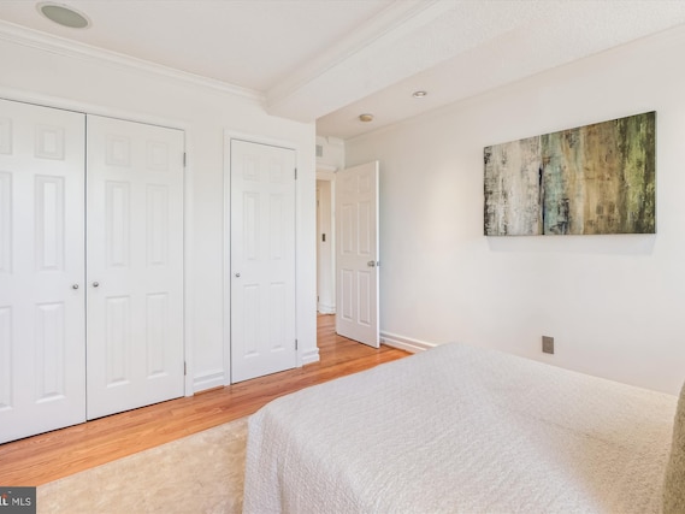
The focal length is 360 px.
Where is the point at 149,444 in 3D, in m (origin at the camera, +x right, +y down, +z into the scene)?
(-1.10, 1.07, 2.05)

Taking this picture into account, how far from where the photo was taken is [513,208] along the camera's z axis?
9.43ft

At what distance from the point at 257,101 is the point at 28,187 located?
1687 millimetres

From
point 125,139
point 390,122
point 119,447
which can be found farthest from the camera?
point 390,122

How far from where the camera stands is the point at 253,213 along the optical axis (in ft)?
9.84

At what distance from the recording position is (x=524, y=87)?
281 cm

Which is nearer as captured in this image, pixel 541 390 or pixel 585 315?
pixel 541 390

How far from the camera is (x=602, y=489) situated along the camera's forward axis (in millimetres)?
832

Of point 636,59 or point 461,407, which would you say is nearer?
point 461,407

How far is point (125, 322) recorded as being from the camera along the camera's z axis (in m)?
2.45

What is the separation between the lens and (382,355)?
3652 mm

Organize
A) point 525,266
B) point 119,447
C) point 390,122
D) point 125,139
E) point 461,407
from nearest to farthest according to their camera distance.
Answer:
1. point 461,407
2. point 119,447
3. point 125,139
4. point 525,266
5. point 390,122

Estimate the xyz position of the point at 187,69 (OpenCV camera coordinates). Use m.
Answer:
(-1.11, -1.34, 2.56)

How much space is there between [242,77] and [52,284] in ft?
6.22

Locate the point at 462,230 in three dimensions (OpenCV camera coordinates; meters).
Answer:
(1.09, -0.24, 3.29)

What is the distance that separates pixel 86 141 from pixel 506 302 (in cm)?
325

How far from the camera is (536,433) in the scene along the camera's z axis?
1.08 meters

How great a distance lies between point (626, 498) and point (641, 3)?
224cm

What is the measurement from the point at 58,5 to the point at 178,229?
1.38 m

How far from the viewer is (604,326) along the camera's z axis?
248cm

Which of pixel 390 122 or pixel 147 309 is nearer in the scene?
pixel 147 309

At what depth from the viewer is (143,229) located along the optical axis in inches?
98.1

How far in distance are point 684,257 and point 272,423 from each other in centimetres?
250
